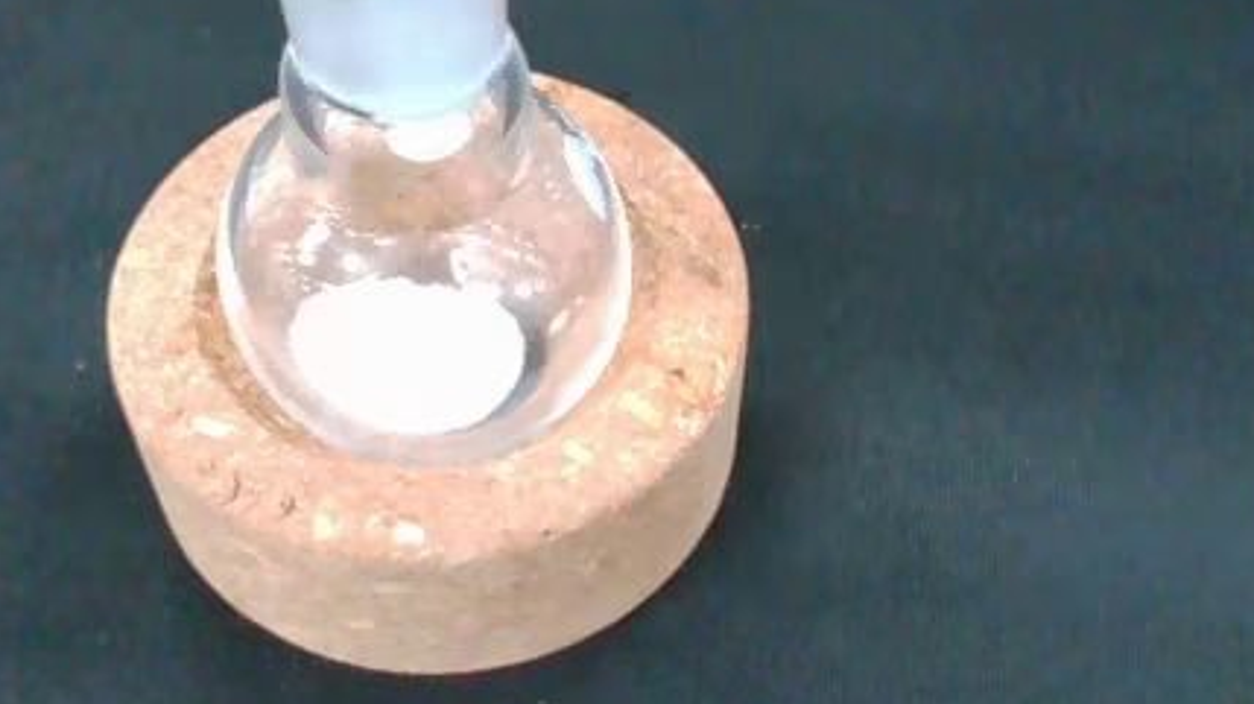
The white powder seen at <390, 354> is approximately 0.7 in in width.
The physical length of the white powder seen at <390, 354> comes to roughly 1.1 in.
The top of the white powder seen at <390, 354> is 1.6 in above the table.
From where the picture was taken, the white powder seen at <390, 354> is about 8.2 in away.
